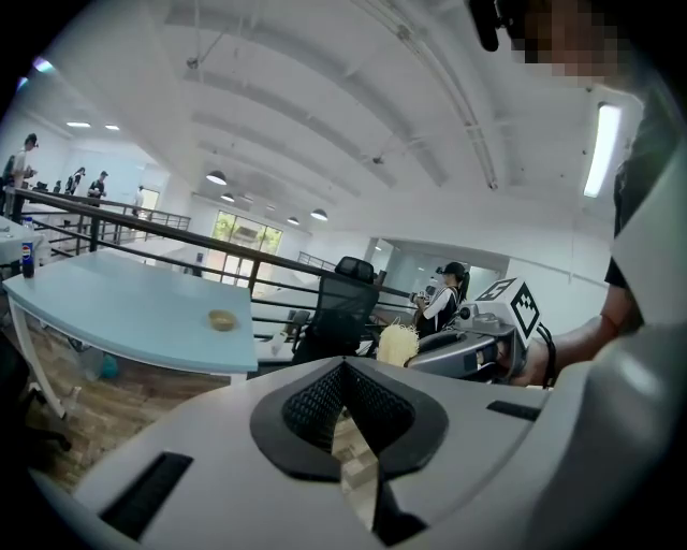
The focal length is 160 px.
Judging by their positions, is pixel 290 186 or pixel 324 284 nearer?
pixel 324 284

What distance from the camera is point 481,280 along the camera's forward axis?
3343mm

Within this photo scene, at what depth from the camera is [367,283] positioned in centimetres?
138.0

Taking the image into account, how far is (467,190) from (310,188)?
15.530 feet

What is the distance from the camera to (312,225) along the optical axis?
23.712 ft

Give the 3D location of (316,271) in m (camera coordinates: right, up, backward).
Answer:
(-0.224, 0.040, -1.486)

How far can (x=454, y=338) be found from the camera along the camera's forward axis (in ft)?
0.614

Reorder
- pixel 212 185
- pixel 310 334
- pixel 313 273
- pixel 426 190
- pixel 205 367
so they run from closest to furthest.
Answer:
pixel 205 367, pixel 310 334, pixel 313 273, pixel 426 190, pixel 212 185

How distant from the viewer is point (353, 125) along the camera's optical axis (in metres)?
2.408

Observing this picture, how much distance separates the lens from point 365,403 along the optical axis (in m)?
0.077

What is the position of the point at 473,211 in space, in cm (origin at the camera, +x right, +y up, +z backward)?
(260.8, 126.1, -251.6)

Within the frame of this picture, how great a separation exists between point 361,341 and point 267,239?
6882 millimetres

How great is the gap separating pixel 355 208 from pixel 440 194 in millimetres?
2822

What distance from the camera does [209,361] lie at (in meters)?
0.373

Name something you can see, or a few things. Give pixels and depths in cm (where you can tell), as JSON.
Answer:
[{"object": "dark railing", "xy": [161, 231]}, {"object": "bowl", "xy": [220, 319], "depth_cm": 57.5}]

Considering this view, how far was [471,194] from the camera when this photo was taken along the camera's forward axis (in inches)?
100.81

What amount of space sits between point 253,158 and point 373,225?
13.793 ft

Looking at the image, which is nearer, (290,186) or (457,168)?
(457,168)
